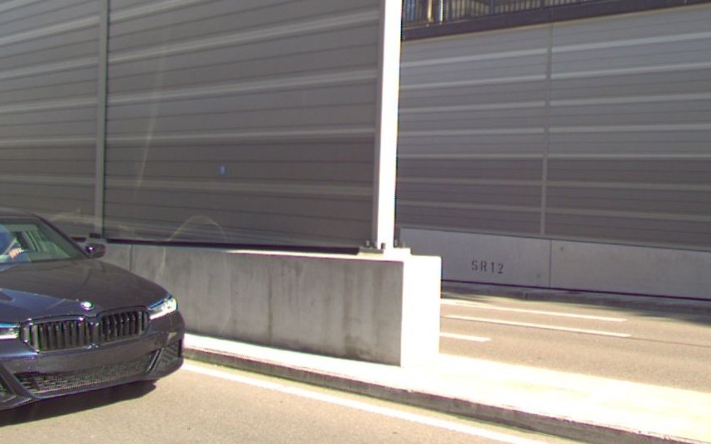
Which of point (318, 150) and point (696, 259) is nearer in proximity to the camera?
point (318, 150)

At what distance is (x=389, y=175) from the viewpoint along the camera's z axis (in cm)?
705

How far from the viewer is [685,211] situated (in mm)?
13660

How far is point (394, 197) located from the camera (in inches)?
276

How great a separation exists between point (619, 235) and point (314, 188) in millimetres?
8620

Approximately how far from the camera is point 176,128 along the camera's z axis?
30.6ft

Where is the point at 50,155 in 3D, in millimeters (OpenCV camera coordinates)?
(-4089, -885, 11581)

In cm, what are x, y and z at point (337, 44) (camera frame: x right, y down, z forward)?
(-15, -155, 740)

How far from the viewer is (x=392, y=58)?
6.94 m

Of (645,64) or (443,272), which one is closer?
(443,272)

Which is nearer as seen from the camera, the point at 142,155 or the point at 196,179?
the point at 196,179

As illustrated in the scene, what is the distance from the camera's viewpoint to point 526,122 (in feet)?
52.5

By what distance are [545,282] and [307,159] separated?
9103 mm

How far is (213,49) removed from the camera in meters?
8.80

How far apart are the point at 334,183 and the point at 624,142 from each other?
28.5ft

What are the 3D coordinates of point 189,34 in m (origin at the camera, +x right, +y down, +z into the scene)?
(-1.80, -1.99, 9.17)

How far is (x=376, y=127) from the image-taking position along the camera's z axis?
23.2 feet

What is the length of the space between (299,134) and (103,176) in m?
3.69

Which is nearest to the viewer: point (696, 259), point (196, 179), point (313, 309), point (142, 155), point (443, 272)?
point (443, 272)

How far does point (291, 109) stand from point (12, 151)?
6388 millimetres

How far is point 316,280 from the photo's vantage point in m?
7.32

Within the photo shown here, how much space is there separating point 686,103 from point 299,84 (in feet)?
28.0

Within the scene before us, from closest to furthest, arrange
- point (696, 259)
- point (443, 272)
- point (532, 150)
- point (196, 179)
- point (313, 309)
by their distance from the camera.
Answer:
point (443, 272)
point (313, 309)
point (196, 179)
point (696, 259)
point (532, 150)
